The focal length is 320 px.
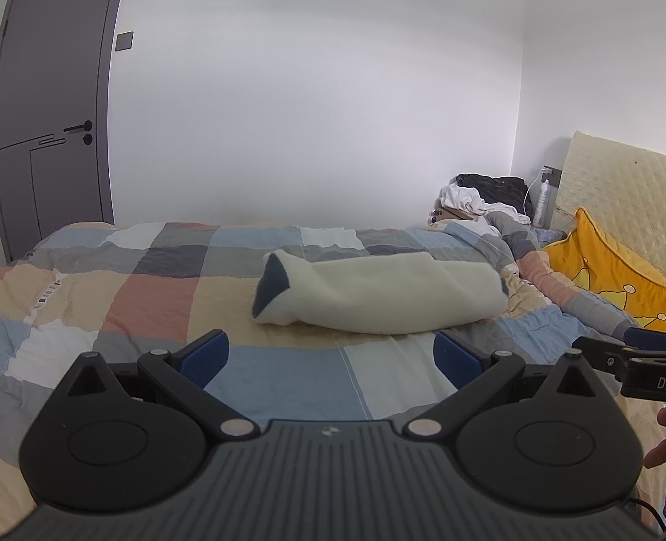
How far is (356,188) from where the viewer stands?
1.455m

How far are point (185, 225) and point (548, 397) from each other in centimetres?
107.9

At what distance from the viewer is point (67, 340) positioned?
1.377ft

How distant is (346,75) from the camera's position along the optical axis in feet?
3.977

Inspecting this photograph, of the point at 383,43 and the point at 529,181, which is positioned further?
the point at 529,181

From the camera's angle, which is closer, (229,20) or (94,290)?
(94,290)

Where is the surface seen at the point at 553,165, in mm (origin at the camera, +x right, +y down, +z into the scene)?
(1091, -507, 1224)

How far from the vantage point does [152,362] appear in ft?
0.283

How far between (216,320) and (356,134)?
1.113 meters

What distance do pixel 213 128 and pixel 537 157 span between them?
1601mm

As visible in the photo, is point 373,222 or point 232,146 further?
point 373,222

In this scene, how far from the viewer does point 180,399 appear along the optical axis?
0.070m

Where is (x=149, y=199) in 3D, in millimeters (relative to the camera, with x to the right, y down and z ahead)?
(-877, -335, 1312)

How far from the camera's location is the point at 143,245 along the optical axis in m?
0.807

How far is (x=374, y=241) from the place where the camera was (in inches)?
37.25

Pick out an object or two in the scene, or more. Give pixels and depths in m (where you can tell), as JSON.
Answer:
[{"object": "checked quilt", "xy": [162, 289], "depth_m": 0.616}, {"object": "pale quilted headboard", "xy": [621, 196]}, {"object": "bed", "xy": [289, 374], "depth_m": 0.447}, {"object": "long roll", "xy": [375, 294], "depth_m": 0.546}]

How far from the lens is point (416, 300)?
0.546 meters

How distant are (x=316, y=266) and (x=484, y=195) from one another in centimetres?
113.4
